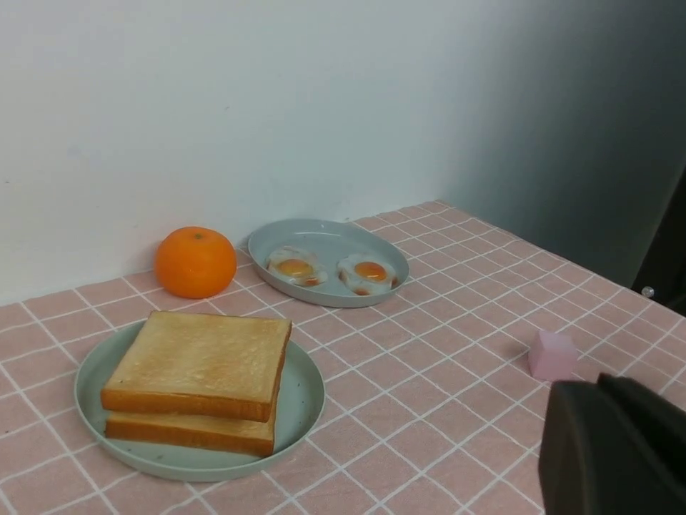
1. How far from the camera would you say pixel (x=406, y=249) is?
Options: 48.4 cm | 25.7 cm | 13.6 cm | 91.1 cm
91.1 cm
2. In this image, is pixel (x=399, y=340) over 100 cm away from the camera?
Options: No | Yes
No
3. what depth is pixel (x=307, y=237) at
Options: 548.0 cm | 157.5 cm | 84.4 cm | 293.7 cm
84.4 cm
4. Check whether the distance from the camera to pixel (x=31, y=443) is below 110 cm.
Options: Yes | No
Yes
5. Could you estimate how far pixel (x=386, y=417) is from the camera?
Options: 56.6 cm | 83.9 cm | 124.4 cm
56.6 cm
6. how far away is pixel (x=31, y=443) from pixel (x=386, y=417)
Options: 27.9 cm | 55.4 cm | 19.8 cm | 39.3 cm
27.9 cm
